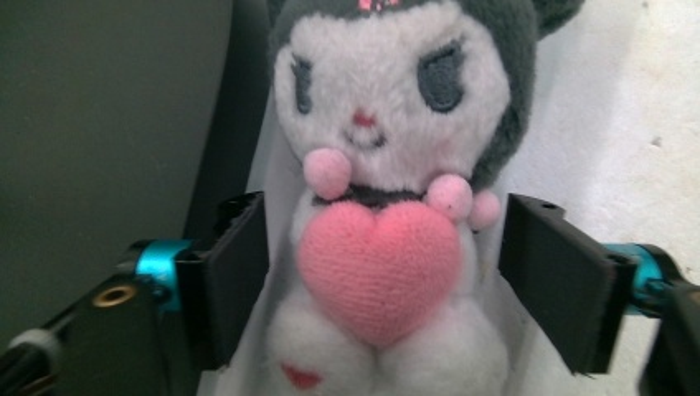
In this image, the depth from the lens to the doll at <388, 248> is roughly 5.9 centimeters.
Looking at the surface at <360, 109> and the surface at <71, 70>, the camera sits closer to the surface at <360, 109>.
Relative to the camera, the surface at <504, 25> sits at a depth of 6.1 centimeters.
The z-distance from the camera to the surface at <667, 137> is 10.3 centimeters.
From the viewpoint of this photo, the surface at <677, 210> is 10.1 centimeters away.
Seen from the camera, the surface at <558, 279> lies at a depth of 7.0 centimeters.
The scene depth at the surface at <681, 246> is 10.0 centimeters.
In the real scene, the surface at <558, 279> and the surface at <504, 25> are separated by 4.9 centimeters, point to point.
